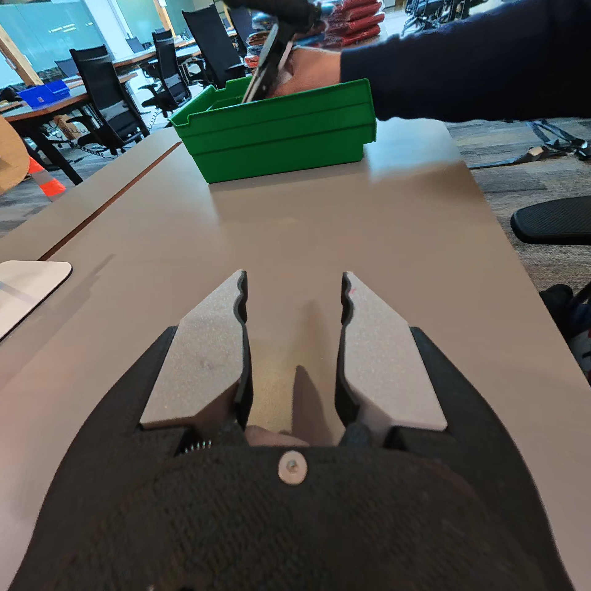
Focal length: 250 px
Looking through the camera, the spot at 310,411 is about 16.7 cm away.
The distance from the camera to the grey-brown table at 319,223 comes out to 30.2 cm.
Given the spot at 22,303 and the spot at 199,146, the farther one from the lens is the spot at 199,146.
